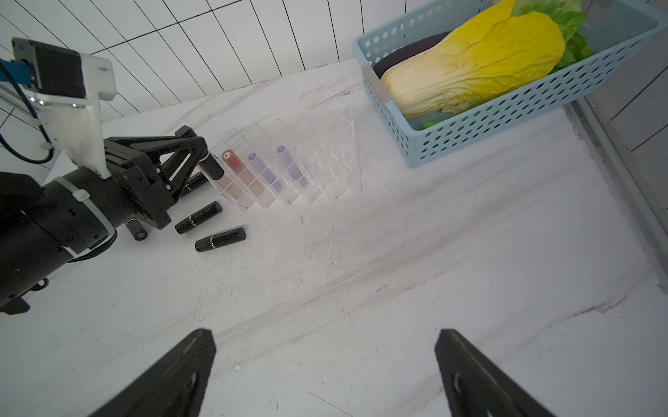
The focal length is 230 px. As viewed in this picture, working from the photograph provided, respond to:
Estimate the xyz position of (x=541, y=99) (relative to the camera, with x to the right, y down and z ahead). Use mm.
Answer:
(277, -129, 296)

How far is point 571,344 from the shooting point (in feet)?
0.75

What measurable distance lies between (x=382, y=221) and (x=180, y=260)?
13.22 inches

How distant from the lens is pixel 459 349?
3.28 inches

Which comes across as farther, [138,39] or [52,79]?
[138,39]

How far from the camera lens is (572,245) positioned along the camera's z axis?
10.29 inches

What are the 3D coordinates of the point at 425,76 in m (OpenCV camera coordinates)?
(0.137, -0.167, 0.316)

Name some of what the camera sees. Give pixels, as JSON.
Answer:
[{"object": "organizer", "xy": [334, 158]}]

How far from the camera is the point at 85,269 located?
441 mm

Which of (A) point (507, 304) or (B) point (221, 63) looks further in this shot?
(B) point (221, 63)

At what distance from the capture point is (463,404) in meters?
0.07

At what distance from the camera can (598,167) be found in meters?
0.29

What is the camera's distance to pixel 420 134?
0.905 feet

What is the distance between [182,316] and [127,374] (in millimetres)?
103

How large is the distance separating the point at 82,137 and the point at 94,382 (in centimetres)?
36.8

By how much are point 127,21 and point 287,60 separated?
312mm

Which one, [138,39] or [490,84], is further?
[138,39]

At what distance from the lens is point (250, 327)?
0.32 metres
